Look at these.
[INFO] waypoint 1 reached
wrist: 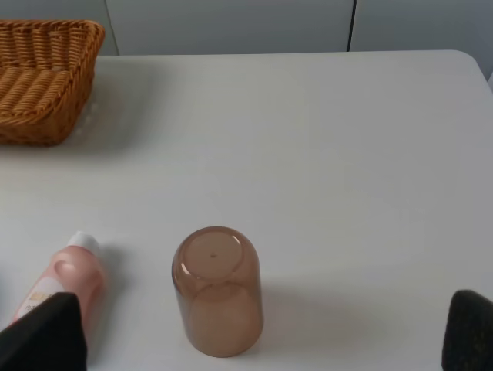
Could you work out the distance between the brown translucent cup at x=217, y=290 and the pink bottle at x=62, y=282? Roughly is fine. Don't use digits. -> One hundred forty-five millimetres
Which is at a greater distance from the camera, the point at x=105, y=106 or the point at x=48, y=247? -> The point at x=105, y=106
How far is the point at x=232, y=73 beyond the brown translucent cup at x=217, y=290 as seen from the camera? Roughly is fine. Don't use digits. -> Three hundred twenty-one millimetres
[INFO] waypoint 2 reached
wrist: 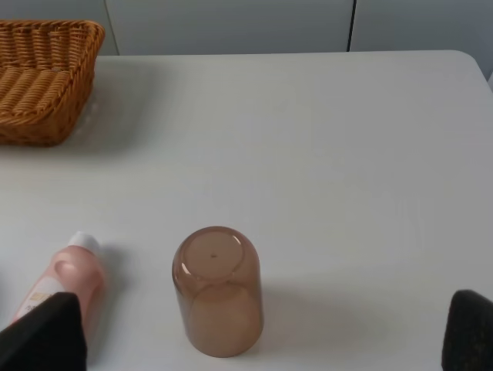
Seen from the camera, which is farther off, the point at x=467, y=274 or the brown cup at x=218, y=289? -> The point at x=467, y=274
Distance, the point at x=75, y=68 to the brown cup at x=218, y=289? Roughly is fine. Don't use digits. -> Three hundred forty millimetres
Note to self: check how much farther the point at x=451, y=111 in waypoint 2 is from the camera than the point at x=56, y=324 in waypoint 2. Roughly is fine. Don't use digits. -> Four hundred sixty millimetres
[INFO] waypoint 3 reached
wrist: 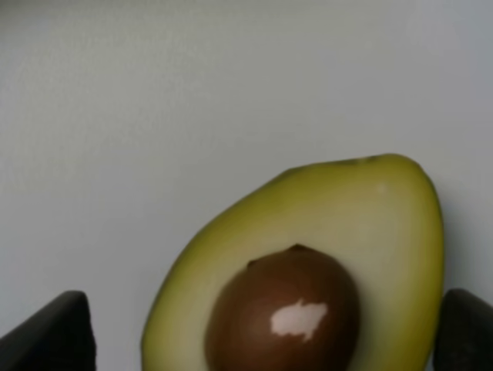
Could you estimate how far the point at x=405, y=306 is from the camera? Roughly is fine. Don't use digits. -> One hundred fourteen millimetres
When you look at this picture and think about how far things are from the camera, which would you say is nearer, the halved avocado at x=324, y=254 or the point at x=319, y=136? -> The halved avocado at x=324, y=254
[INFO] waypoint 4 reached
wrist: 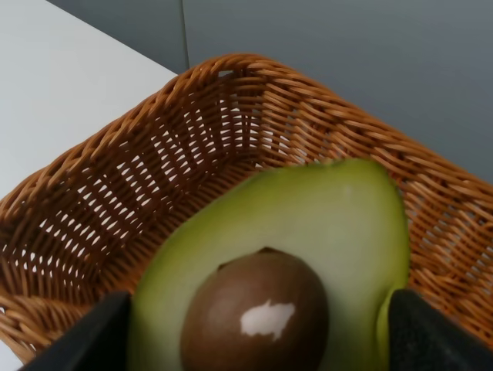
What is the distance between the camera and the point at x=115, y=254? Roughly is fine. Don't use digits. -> Two hundred sixty-two millimetres
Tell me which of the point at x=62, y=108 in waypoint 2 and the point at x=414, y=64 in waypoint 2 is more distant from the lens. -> The point at x=414, y=64 in waypoint 2
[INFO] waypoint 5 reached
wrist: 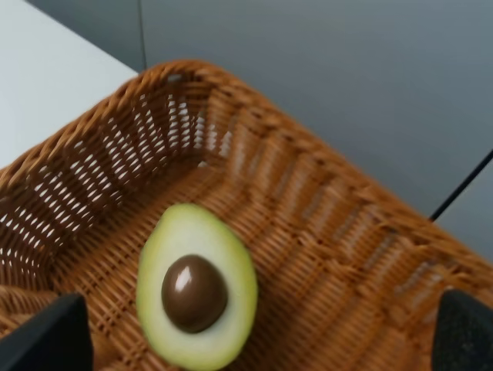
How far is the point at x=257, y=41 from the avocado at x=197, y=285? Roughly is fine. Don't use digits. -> Three hundred thirty-eight millimetres
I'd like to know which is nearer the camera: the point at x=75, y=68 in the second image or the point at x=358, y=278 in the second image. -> The point at x=358, y=278 in the second image
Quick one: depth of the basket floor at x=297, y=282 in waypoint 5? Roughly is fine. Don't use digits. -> Two hundred ninety-four millimetres
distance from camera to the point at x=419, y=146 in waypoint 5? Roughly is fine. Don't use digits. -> Four hundred forty-nine millimetres
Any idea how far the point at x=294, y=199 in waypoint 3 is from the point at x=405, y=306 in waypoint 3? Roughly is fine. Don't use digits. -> Thirty-seven millimetres
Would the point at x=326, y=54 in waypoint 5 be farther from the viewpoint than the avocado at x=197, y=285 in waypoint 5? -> Yes
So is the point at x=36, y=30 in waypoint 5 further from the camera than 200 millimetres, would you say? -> Yes
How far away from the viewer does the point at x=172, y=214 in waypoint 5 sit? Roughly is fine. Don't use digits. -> Two hundred sixty-six millimetres
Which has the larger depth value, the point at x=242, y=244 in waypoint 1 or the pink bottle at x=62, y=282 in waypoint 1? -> The pink bottle at x=62, y=282 in waypoint 1
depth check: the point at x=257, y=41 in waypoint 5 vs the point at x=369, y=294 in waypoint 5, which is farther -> The point at x=257, y=41 in waypoint 5
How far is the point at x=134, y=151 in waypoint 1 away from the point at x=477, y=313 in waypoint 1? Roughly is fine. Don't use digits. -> Four hundred seventy millimetres
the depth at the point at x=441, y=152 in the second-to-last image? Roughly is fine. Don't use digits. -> Four hundred forty-two millimetres
